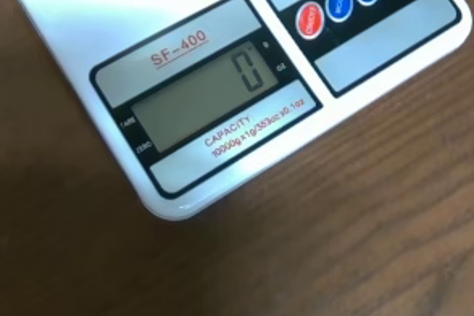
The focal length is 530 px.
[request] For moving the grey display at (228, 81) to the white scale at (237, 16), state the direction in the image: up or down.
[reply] up
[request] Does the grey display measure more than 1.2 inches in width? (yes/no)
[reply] no
